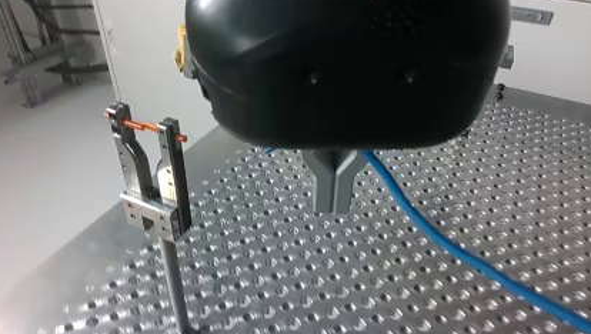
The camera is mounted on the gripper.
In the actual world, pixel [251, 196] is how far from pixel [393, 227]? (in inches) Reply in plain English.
The actual distance between pixel [251, 196] and pixel [393, 227] is close to 5.2 inches.
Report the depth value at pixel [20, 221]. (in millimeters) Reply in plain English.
Pixel [20, 221] has a depth from the camera of 1349 millimeters.
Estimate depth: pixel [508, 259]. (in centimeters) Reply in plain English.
The distance from the camera to pixel [508, 259] is 35.5 centimeters.
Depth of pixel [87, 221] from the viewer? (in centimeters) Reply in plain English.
In this image, the depth of pixel [87, 221] is roughly 136.1 centimeters.
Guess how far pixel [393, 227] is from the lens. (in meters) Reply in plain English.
In this image, the depth of pixel [393, 227] is roughly 0.378 meters.
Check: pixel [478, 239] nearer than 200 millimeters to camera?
No.
